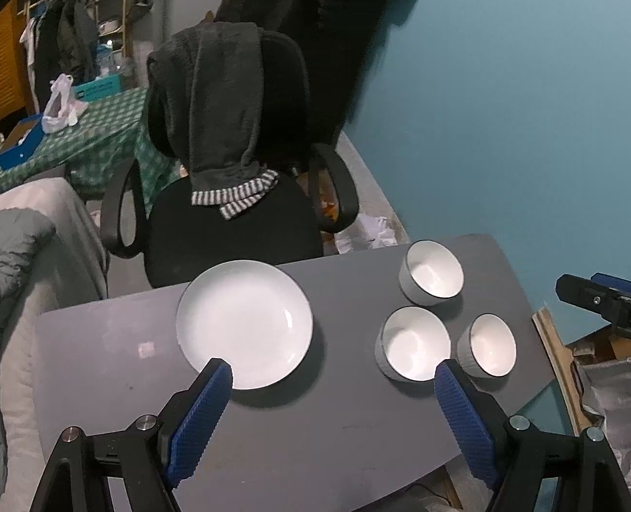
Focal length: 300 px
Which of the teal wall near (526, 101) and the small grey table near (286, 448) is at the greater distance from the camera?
the teal wall
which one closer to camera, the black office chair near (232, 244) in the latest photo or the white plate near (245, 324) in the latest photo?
the white plate
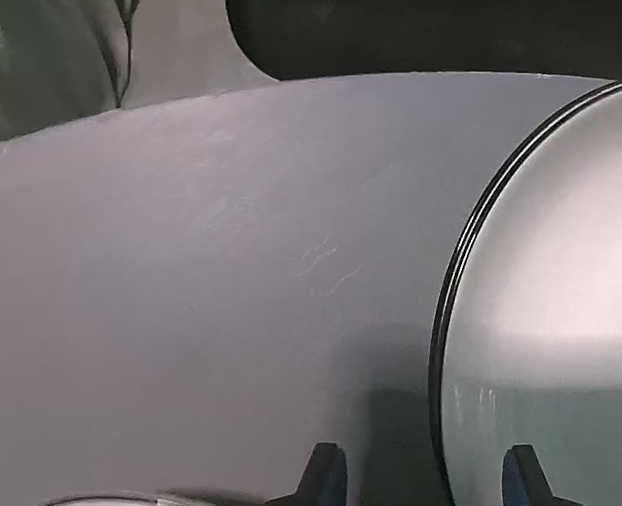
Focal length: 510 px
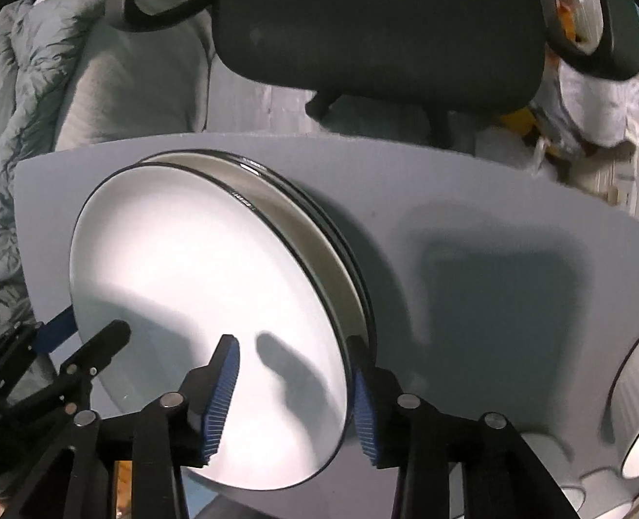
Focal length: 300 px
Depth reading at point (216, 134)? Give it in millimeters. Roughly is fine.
144 mm
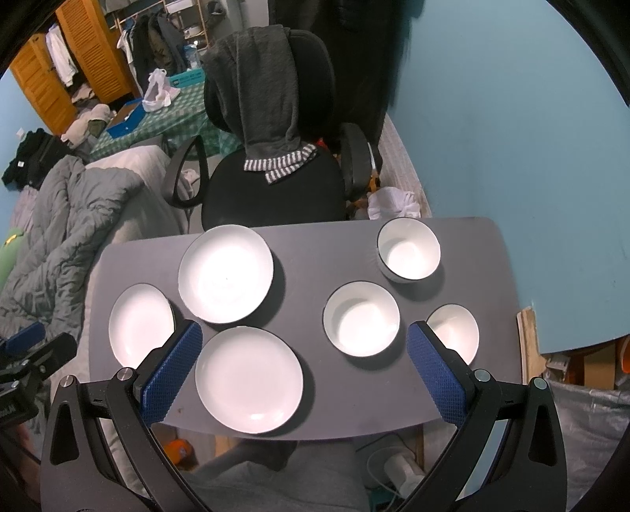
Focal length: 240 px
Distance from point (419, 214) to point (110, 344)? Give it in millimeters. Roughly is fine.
983 mm
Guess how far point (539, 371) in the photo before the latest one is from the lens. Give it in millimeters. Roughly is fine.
131 mm
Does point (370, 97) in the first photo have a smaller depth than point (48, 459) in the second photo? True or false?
false
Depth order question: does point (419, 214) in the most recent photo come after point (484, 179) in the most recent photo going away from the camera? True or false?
true
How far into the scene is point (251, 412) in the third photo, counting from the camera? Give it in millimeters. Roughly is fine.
152 mm
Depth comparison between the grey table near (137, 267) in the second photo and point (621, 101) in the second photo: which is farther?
the grey table near (137, 267) in the second photo
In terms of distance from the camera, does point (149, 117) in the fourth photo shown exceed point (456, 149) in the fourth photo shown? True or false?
true
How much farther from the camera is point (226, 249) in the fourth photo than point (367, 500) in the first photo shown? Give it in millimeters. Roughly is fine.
133 mm
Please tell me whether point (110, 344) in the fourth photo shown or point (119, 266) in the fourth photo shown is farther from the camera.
point (119, 266) in the fourth photo shown
